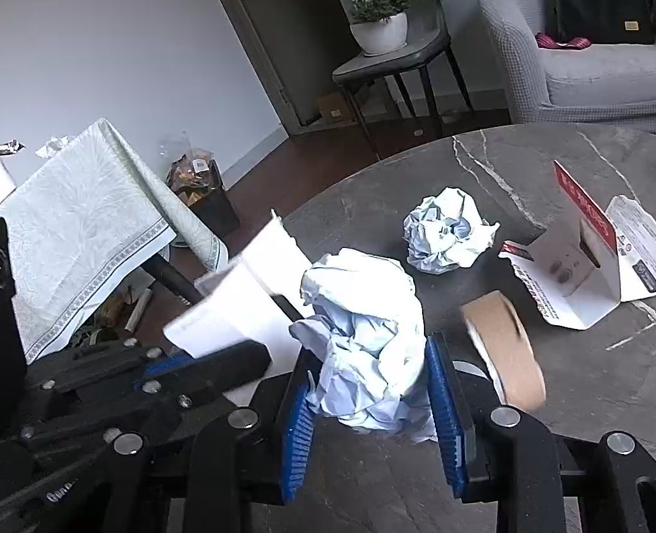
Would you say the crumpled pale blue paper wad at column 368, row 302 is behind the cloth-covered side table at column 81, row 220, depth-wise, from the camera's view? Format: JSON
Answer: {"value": false}
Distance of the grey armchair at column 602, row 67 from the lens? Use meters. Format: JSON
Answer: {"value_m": 0.671}
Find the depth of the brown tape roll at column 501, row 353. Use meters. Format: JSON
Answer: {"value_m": 0.145}
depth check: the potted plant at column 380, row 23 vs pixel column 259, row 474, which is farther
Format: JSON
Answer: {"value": "potted plant at column 380, row 23"}
